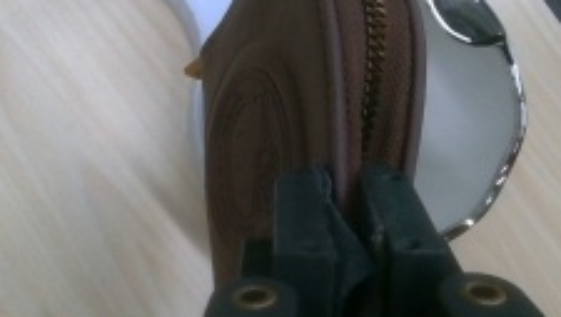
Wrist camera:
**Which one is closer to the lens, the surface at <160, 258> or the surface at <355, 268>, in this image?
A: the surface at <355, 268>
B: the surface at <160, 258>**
A

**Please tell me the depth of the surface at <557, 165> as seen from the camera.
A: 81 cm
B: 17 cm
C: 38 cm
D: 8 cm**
C

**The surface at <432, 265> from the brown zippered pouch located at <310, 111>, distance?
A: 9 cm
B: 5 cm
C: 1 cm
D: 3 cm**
B

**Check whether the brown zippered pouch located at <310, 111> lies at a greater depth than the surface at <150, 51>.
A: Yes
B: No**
B

